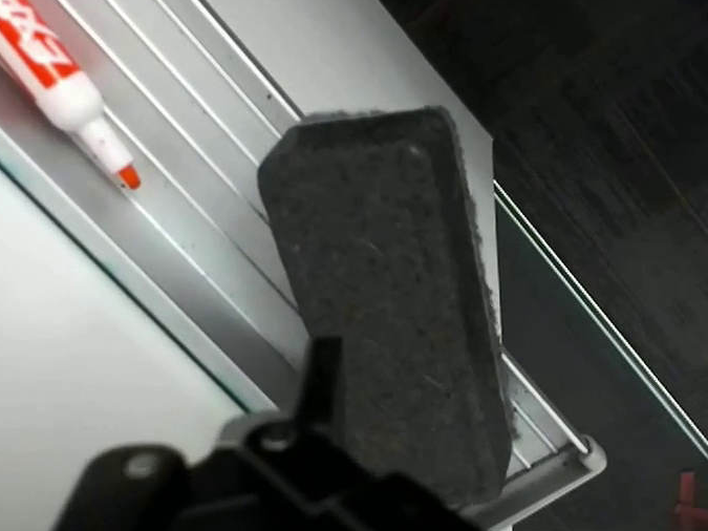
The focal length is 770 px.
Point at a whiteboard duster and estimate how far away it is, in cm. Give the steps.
Position in the image: (389, 293)
Opposite edges: (307, 329), (488, 292)
Size in pixels = √((488 - 307)² + (329 - 292)²) = 185 px
True size ≈ 5.5 cm
Distance = focal length × true size / size in pixels = 770 × 5.5 / 185 = 22.9 cm
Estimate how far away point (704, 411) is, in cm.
149.9
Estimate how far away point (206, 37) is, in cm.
22.7
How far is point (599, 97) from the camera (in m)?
1.28
